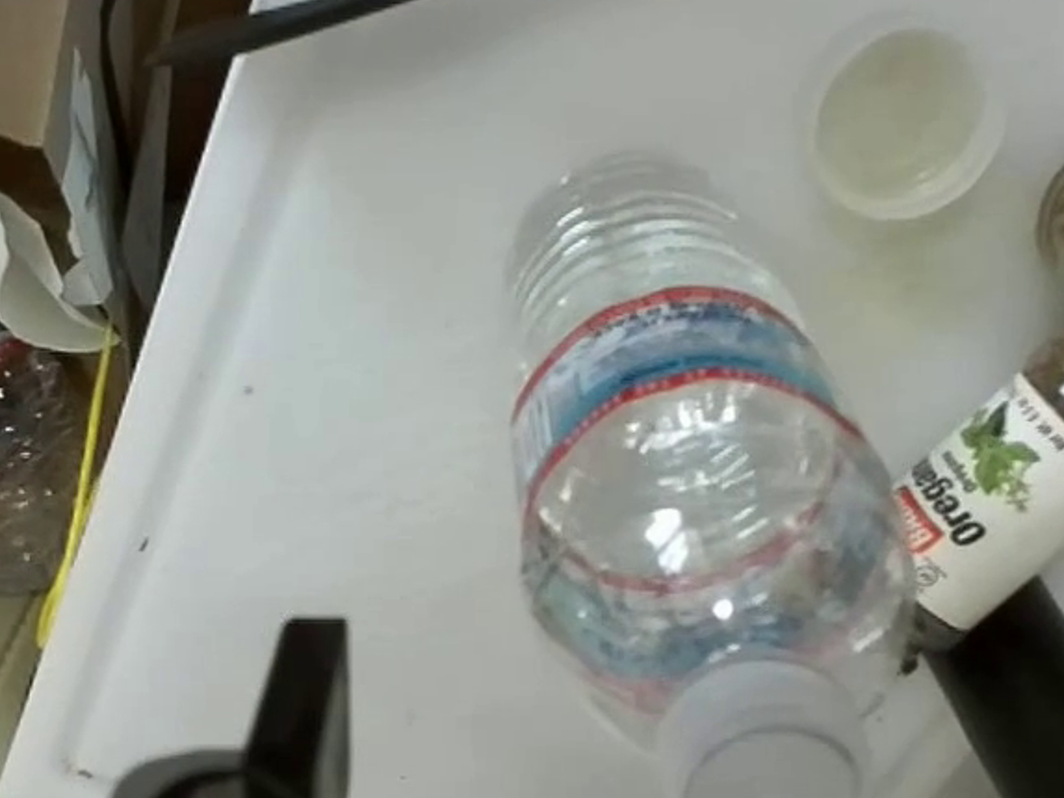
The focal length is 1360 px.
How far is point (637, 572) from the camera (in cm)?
20.7
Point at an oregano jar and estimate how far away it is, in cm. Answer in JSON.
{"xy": [1007, 494], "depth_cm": 34.1}
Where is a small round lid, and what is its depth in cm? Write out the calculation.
Pixel: (901, 123)
Edge pixels: (809, 172), (985, 84)
Size in pixels = sqrt((985 - 809)^2 + (172 - 84)^2) = 197 px
True size: about 4.5 cm
Depth = focal length * true size / size in pixels = 1360 * 4.5 / 197 = 31.1 cm
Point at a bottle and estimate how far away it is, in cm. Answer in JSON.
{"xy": [684, 464], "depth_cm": 20.8}
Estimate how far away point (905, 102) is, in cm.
32.2
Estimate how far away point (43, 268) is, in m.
0.489
